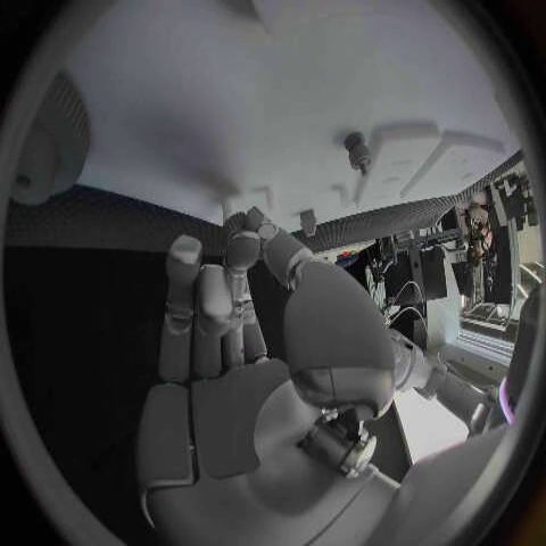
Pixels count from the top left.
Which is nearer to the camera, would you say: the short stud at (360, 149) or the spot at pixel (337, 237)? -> The short stud at (360, 149) is nearer the lens.
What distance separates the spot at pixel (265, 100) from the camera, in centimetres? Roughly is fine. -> I'd say 5 cm.
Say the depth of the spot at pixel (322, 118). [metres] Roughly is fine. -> The spot at pixel (322, 118) sits about 0.06 m away.
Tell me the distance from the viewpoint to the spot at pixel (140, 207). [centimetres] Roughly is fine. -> That's 10 cm.
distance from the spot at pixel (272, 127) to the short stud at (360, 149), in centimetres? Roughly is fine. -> Somewhere around 5 cm.
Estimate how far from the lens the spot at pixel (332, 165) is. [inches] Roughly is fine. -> 4 in from the camera.
